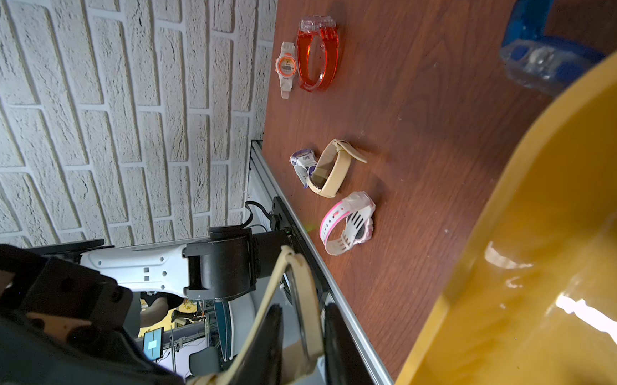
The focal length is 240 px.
When the spot at pixel (122, 301) and the spot at pixel (546, 10) are compared by distance to the camera, the closer is the spot at pixel (546, 10).
The z-distance from the camera to the spot at pixel (470, 47) is 13.7 cm.
In this photo, of the spot at pixel (208, 295) and the spot at pixel (268, 184), the more distant one is the spot at pixel (268, 184).
Seen from the camera, the spot at pixel (265, 145) lies at a depth of 50.7 cm.
